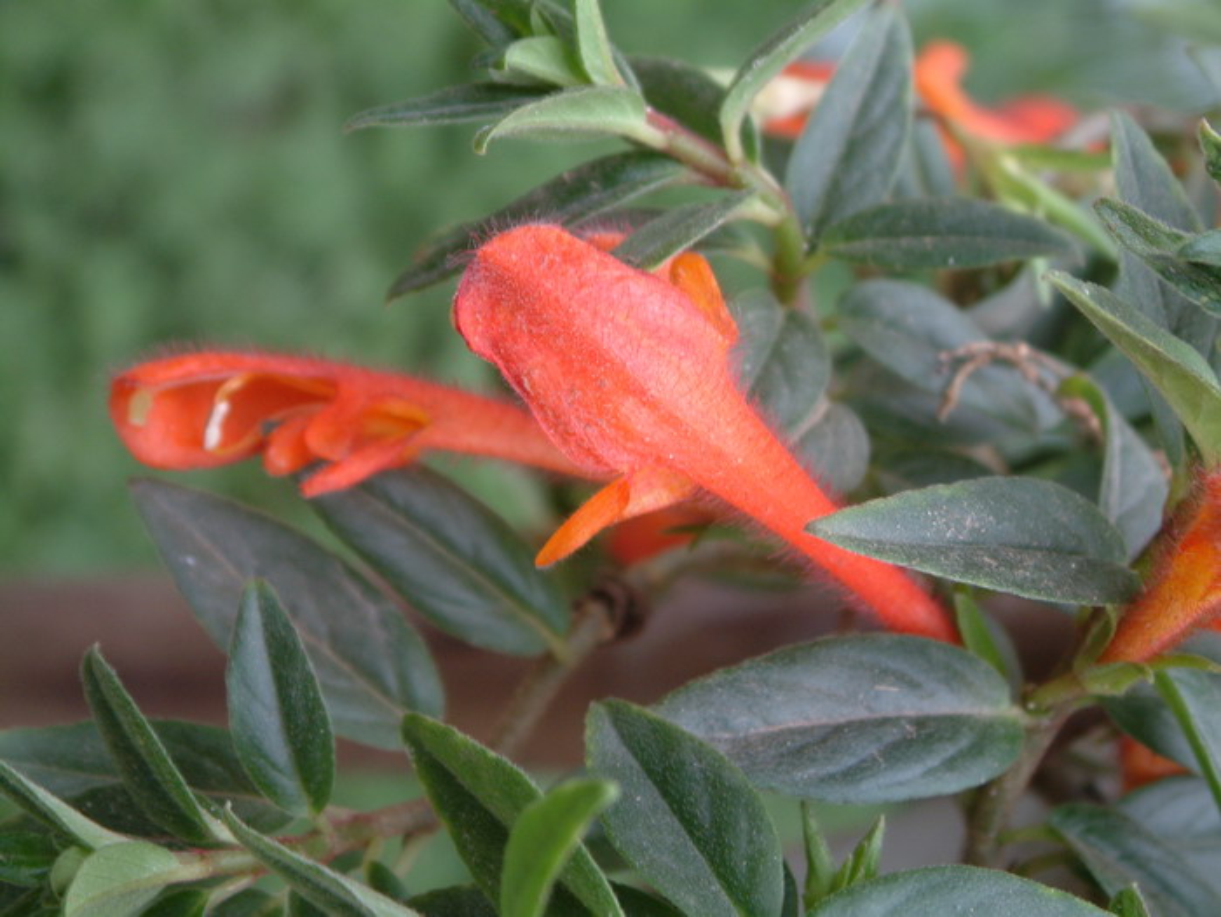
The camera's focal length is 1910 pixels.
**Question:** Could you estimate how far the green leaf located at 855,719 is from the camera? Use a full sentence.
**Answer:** The z-distance from the camera to the green leaf located at 855,719 is 0.170 m.

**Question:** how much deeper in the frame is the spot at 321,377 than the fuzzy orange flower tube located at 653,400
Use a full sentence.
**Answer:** How much farther the spot at 321,377 is than the fuzzy orange flower tube located at 653,400 from the camera: 0.037 m.

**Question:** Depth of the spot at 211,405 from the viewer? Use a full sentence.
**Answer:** From the lens, the spot at 211,405 is about 0.204 m away.

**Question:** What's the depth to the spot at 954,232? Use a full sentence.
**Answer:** The camera depth at the spot at 954,232 is 0.193 m.

